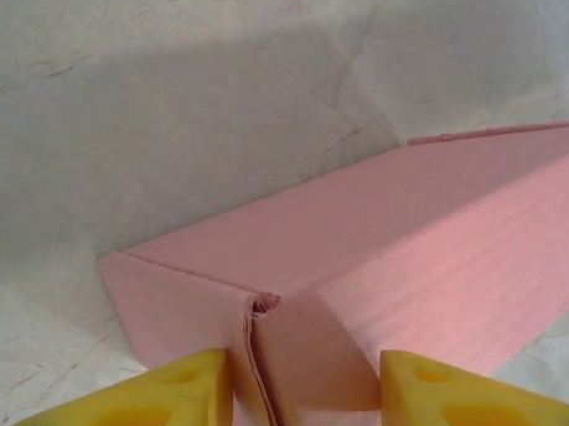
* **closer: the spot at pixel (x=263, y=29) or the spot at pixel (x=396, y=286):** The spot at pixel (x=396, y=286).
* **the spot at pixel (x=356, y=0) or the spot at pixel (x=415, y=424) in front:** The spot at pixel (x=415, y=424).
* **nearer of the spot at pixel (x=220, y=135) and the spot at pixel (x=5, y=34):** The spot at pixel (x=5, y=34).
